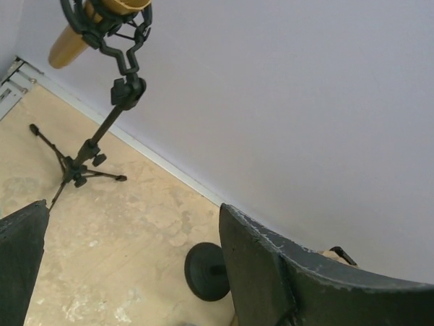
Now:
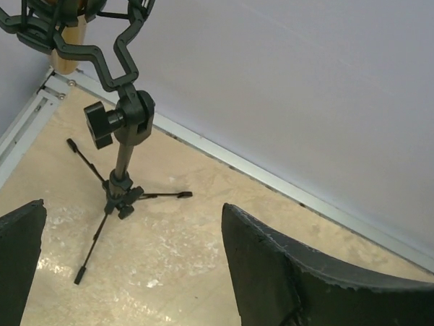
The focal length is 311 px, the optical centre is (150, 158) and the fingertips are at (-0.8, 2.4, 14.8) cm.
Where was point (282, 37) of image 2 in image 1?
[200, 70]
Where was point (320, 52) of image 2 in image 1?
[221, 83]
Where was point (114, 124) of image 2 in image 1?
[126, 91]
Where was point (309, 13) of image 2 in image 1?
[216, 57]
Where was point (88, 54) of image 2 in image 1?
[115, 53]
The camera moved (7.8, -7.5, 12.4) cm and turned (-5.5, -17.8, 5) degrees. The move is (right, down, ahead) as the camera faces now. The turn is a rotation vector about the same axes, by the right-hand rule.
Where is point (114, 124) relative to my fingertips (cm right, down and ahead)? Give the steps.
Match in image 1: (126, 91)
Lens distortion: small
Corrected for the turn = (126, 91) rotated by (5.5, 17.8, -5) degrees = (217, 55)
Disparity in x = 217 - 114 = 103 px
Pixels from centre = 217 - 150 = 67 px
Depth = (focal length * move right - pixels from centre * move ahead) / disparity = (311 * 7.8 - 67 * 12.4) / 103 = (2425.8 - 830.8) / 103 = 1595 / 103 = 15.5 cm
Right of the camera = (x - centre x) * depth / focal length = (114 - 150) * 15.5 / 311 = -1.8 cm
Down from the camera = (y - centre y) * depth / focal length = (124 - 158) * 15.5 / 311 = -1.7 cm
From the fingertips = (right, down, depth) - fingertips = (-1.8, -1.7, 15.5) - (-0.8, 2.4, 14.8) = (-1.0, -4.1, 0.7) cm
Between the fingers? no
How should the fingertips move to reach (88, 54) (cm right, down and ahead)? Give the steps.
Match in image 1: (115, 53)
Lens distortion: small
Corrected for the turn = (115, 53) rotated by (5.5, 17.8, -5) degrees = (202, 17)
Disparity in x = 202 - 88 = 114 px
Pixels from centre = 202 - 150 = 52 px
Depth = (focal length * move right - pixels from centre * move ahead) / disparity = (311 * 7.8 - 52 * 12.4) / 114 = (2425.8 - 644.8) / 114 = 1781 / 114 = 15.6 cm
Right of the camera = (x - centre x) * depth / focal length = (88 - 150) * 15.6 / 311 = -3.1 cm
Down from the camera = (y - centre y) * depth / focal length = (54 - 158) * 15.6 / 311 = -5.2 cm
From the fingertips = (right, down, depth) - fingertips = (-3.1, -5.2, 15.6) - (-0.8, 2.4, 14.8) = (-2.3, -7.6, 0.8) cm
Between the fingers? no
